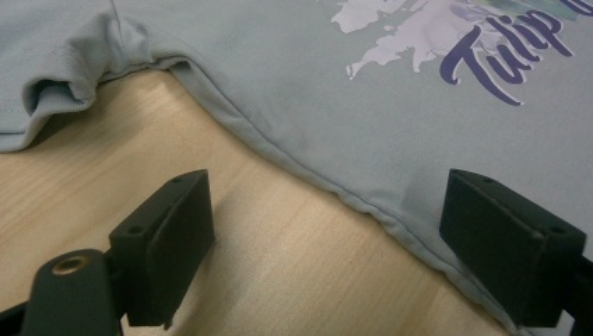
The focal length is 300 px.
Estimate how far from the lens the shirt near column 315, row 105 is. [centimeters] 12.6cm
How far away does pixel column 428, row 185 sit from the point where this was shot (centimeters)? 11.0cm
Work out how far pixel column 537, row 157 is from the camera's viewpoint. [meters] 0.115m
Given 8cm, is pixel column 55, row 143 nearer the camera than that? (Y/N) N
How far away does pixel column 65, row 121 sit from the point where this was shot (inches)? 4.9in
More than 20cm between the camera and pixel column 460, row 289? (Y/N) N
